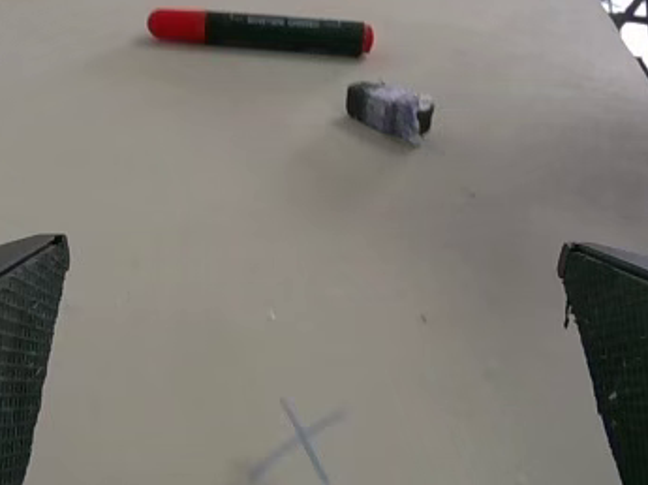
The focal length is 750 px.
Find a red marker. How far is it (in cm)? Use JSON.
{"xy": [258, 32], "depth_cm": 41.8}
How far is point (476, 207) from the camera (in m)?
0.29
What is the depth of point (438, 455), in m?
0.18
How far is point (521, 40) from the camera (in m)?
0.47
